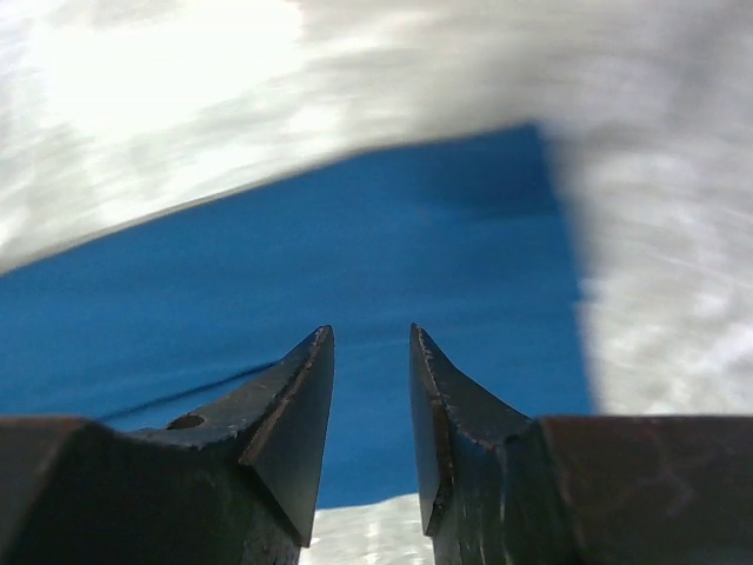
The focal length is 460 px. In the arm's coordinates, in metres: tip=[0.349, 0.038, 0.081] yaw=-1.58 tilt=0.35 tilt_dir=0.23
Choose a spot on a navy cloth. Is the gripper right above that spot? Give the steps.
Navy cloth: pixel (442, 236)
Going straight down, the gripper lands at: (388, 245)
Offset right in the image: about 0.024 m
Offset up in the image: about 0.004 m
Image right, in the arm's axes = (cos(yaw), sin(yaw)) = (cos(-1.58), sin(-1.58)) = (-0.009, -1.000)
Image up, in the arm's axes = (-sin(yaw), cos(yaw)) = (1.000, -0.009)
Move = offset right * image right + offset up * image up = 0.024 * (-0.009, -1.000) + 0.004 * (1.000, -0.009) = (0.004, -0.024) m
Target = tip + move = (0.349, 0.038) + (0.004, -0.024) = (0.353, 0.014) m
Distance to move = sqrt(0.004^2 + (-0.024)^2) = 0.024 m
Lined up (within 0.02 m)? 0.024 >= 0.02, so no
